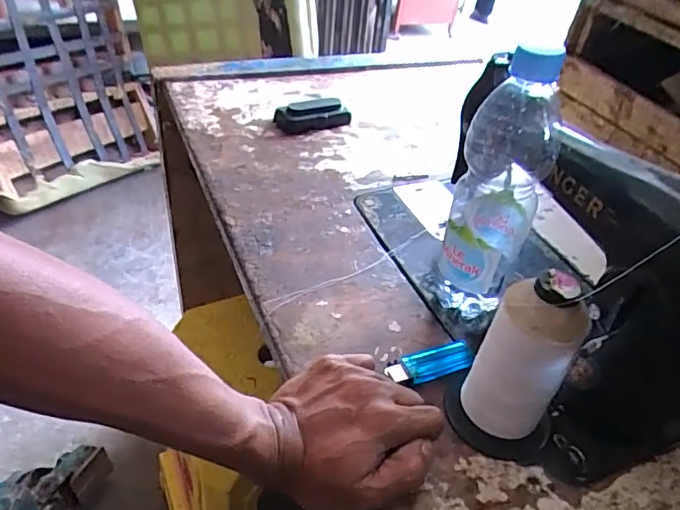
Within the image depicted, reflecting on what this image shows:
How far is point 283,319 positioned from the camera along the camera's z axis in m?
0.457

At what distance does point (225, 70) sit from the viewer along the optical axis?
81.9cm

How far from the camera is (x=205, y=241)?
40.68 inches

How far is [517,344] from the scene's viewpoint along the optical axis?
0.338 m

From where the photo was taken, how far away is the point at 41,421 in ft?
3.678

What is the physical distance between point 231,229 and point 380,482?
12.14 inches

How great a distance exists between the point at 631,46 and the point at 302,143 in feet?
2.190

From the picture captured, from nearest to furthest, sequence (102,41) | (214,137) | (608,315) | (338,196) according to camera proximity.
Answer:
1. (608,315)
2. (338,196)
3. (214,137)
4. (102,41)

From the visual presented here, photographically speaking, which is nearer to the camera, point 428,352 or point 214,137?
point 428,352

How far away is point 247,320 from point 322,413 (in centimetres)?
43.4

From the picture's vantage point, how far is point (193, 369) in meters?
0.294

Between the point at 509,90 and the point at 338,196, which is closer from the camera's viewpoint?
the point at 509,90

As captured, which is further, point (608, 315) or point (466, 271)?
point (466, 271)

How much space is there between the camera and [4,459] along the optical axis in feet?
3.432

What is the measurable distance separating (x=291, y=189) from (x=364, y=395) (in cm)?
31.6

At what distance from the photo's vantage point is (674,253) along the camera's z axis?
12.52 inches

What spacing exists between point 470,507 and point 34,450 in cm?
103.5

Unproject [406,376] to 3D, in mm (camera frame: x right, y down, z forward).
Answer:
(52, 95, 414)

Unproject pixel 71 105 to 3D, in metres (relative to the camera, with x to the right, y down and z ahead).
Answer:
(-0.802, -0.447, 1.575)

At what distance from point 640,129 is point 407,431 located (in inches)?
31.28

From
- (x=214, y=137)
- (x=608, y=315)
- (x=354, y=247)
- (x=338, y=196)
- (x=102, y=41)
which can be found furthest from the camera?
(x=102, y=41)

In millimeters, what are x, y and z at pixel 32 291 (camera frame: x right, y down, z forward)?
(-127, 15, 218)

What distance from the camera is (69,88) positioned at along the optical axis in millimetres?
1560
